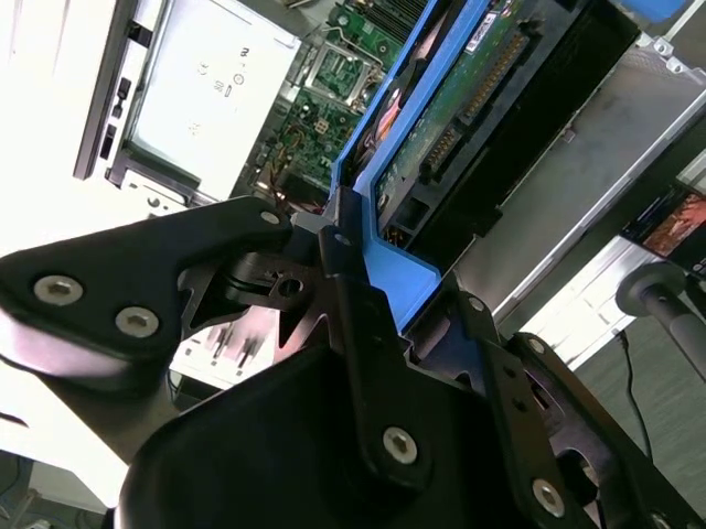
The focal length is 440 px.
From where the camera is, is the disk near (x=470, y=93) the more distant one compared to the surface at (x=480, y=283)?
No.
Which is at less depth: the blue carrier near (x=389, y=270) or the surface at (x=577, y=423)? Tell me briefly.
Should be the surface at (x=577, y=423).
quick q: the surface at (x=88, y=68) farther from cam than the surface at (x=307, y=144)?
No.
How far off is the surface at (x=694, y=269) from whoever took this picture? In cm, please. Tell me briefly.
It's 52.2 cm away.
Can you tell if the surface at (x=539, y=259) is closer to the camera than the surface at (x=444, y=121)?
No.
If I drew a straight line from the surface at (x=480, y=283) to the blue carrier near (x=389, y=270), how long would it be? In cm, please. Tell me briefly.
They're about 32.9 cm apart.
